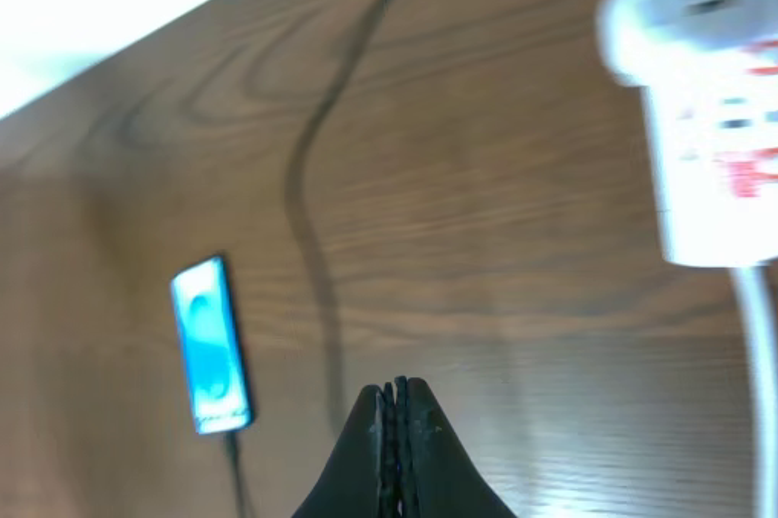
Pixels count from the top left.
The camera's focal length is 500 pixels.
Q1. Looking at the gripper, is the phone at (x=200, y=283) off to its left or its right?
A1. Left

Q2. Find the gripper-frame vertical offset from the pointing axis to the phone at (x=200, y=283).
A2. Down 164 mm

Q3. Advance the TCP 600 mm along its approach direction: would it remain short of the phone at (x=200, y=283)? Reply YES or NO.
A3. NO

